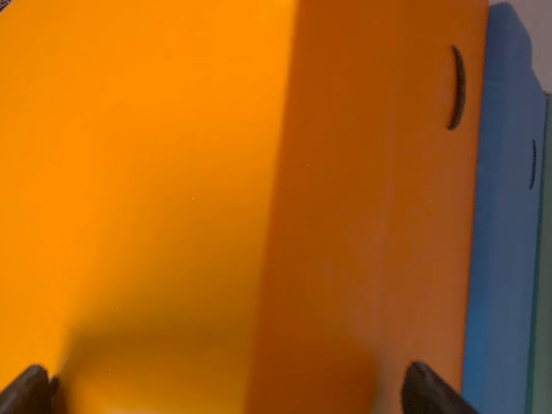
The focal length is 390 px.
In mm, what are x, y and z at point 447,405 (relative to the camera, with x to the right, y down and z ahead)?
(35, 37, 90)

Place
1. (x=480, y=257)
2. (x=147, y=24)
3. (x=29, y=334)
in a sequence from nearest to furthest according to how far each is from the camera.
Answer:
(x=147, y=24) < (x=29, y=334) < (x=480, y=257)

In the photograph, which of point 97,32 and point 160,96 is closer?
point 160,96

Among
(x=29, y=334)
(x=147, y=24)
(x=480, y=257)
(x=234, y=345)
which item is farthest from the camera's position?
(x=480, y=257)

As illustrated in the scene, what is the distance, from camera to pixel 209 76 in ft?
0.239

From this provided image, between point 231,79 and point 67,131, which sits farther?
point 67,131

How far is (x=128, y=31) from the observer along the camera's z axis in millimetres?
95

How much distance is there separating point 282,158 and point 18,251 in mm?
114

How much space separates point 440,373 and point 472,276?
0.038 meters

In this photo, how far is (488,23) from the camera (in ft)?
0.516

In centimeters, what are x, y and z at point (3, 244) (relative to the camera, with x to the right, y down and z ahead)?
(-10.5, 1.3, 14.1)

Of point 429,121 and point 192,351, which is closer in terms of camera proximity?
point 192,351

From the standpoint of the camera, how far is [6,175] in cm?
15.2

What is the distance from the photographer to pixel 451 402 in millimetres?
90

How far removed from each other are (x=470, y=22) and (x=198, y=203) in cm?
12.2

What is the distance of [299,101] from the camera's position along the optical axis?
66mm

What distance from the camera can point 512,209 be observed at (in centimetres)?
18.2

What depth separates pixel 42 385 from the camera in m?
0.082

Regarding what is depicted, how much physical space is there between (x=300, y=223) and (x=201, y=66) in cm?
3.5

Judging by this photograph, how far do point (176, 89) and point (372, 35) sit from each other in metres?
0.042

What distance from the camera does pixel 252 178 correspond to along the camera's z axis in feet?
0.214

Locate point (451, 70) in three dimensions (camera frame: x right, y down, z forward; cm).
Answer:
(5.5, -4.1, 12.8)
